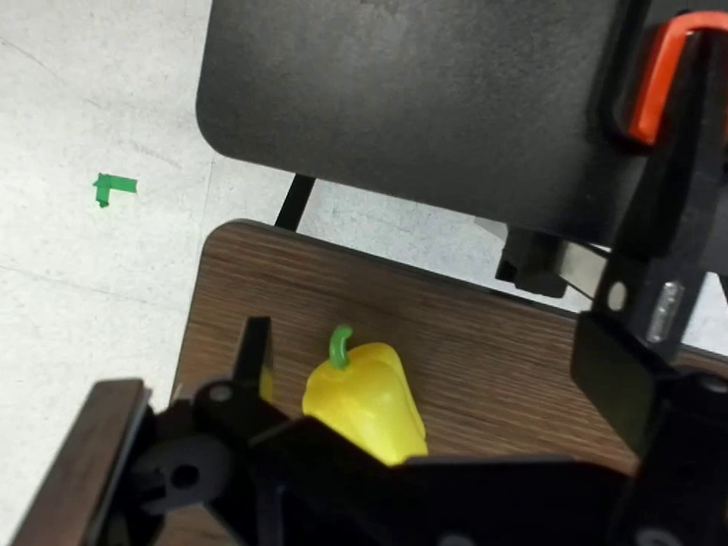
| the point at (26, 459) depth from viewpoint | 103.8cm. |
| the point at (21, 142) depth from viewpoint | 91.5cm. |
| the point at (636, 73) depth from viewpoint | 18.1cm. |
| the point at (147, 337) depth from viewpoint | 97.7cm. |
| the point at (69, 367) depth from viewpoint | 99.2cm. |
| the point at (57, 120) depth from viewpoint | 90.6cm. |
